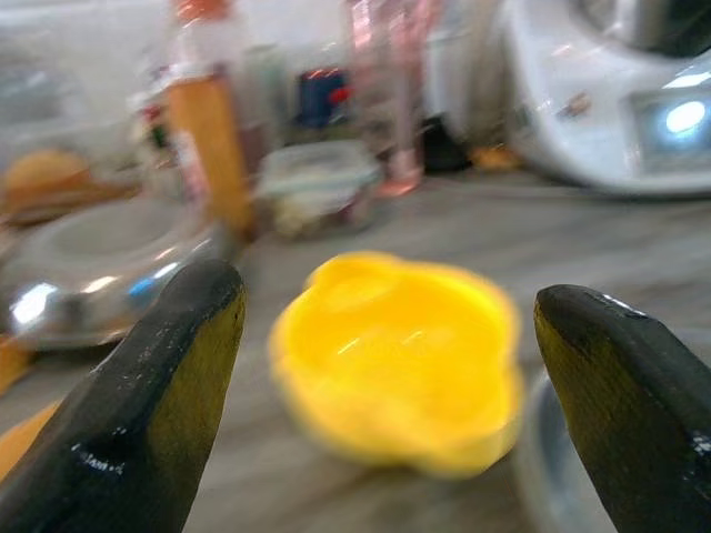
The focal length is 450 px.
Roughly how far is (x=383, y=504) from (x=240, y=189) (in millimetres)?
313

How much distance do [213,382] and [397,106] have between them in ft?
1.606

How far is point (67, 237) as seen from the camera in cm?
33.7

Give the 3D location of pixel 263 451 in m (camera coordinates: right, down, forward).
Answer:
(-0.045, 0.091, 0.217)

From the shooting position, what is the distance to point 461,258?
14.82 inches

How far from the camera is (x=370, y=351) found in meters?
0.245

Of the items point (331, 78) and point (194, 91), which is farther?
point (331, 78)

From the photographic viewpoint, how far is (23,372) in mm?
286

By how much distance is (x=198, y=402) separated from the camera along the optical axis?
7.3cm

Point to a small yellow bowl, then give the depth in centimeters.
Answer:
(394,355), 24.1 centimeters

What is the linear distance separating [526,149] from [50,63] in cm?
63.3

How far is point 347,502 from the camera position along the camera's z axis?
191mm

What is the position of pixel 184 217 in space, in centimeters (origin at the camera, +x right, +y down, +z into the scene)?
(-13.9, -3.8, 36.2)

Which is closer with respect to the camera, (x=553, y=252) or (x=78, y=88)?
(x=553, y=252)

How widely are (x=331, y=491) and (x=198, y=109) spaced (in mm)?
320

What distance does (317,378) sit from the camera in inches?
7.45

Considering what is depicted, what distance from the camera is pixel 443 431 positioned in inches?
6.33

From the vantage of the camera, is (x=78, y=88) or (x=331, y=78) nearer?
(x=331, y=78)
